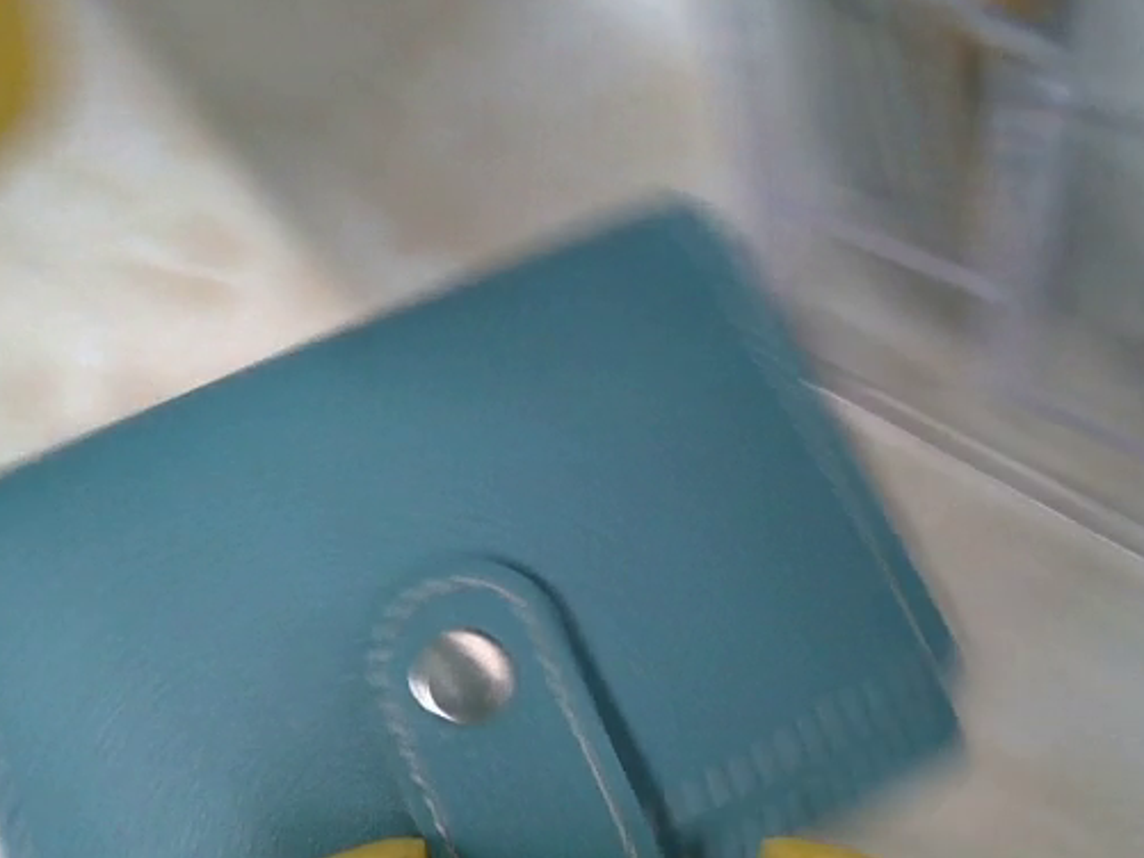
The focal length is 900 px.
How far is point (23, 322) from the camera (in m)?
0.127
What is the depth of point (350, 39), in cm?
14.1
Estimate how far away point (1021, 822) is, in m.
0.110
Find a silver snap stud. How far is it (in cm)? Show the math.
Position in the image: (462, 676)
Edges: (430, 712), (498, 644)
Apparent size = sqrt((498 - 430)**2 + (712 - 644)**2) = 96 px
True size ~ 1.0 cm
Distance = focal length * true size / apparent size = 900 * 1.0 / 96 = 9.4 cm
